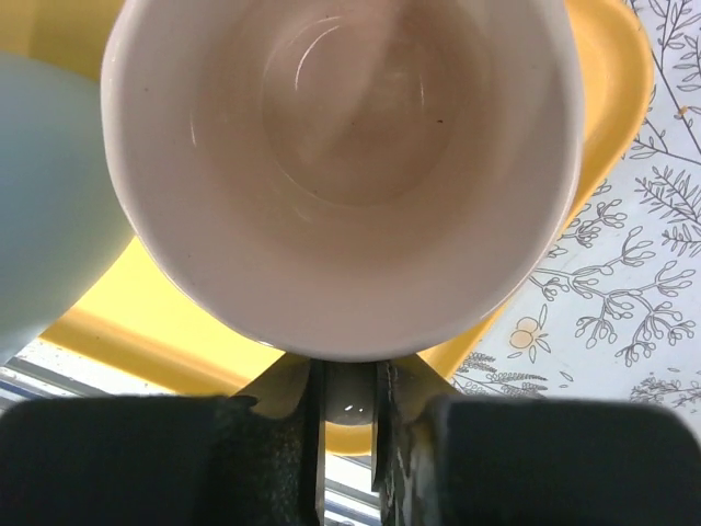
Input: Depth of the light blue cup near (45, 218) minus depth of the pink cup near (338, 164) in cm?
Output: -4.8
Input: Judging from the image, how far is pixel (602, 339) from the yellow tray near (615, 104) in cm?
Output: 10.6
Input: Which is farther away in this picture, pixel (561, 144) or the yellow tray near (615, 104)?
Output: yellow tray near (615, 104)
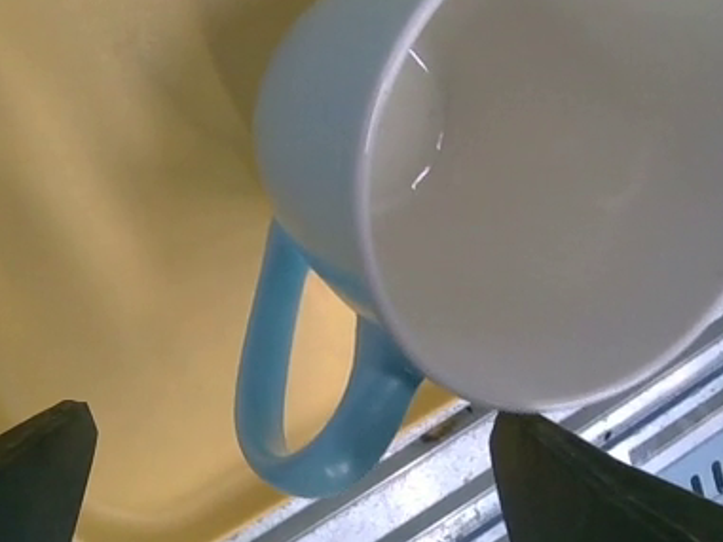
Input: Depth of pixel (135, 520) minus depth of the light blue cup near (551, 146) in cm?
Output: 4.0
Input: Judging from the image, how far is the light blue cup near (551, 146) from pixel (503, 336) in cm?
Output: 5.5
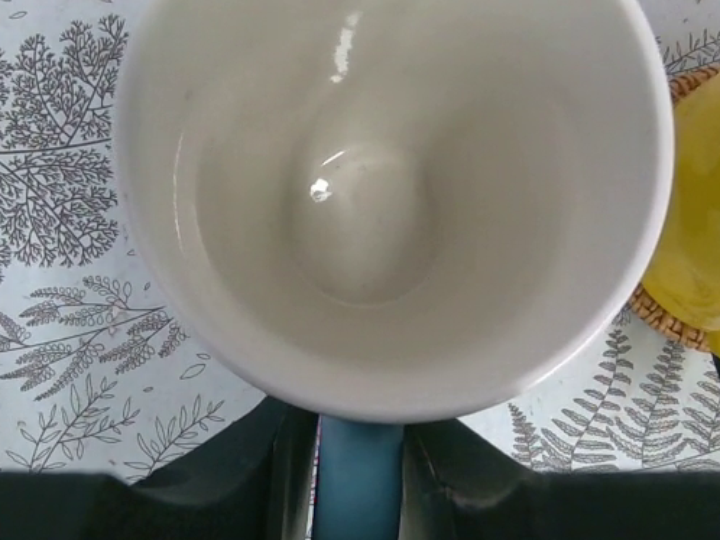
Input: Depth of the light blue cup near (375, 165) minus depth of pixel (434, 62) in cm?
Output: 3.3
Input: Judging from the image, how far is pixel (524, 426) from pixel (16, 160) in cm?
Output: 19.4
